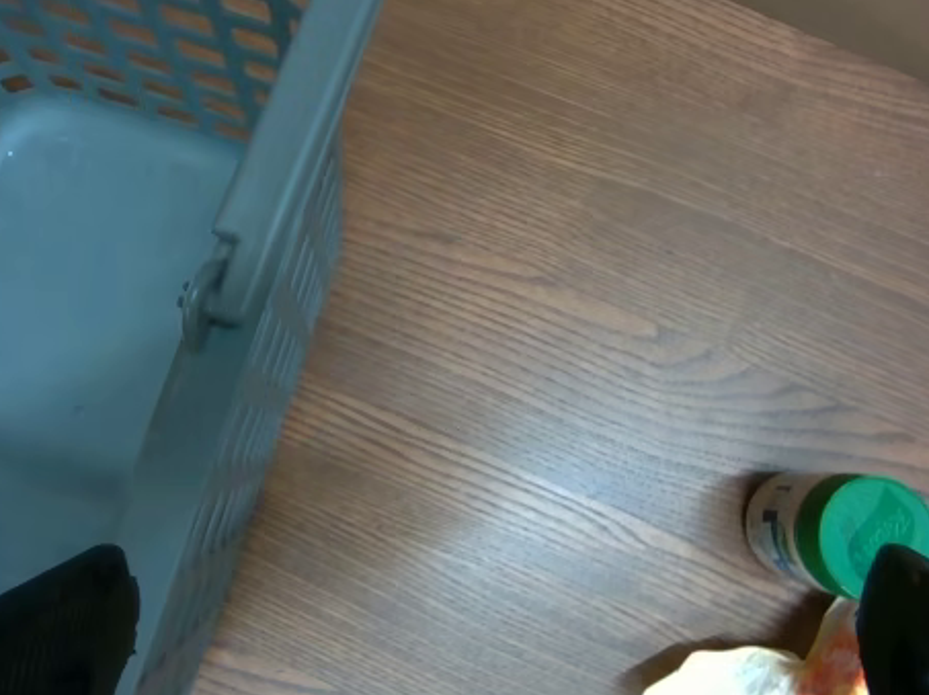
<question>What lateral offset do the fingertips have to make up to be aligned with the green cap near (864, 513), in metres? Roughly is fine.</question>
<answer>Roughly 0.21 meters to the right for the green cap near (864, 513).</answer>
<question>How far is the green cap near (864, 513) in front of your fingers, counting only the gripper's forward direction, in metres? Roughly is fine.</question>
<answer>Approx. 0.20 meters.</answer>
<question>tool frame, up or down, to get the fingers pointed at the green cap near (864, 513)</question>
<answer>To aim directly at the green cap near (864, 513), the end effector must shift, in its own frame, down.</answer>
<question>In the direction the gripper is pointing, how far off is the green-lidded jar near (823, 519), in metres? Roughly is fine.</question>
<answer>I'd say 0.20 meters.</answer>
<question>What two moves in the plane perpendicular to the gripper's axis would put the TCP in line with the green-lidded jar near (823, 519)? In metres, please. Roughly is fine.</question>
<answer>The alignment correction needed for the green-lidded jar near (823, 519) in the gripper's frame is 0.19 meters to the right and 0.16 meters down.</answer>
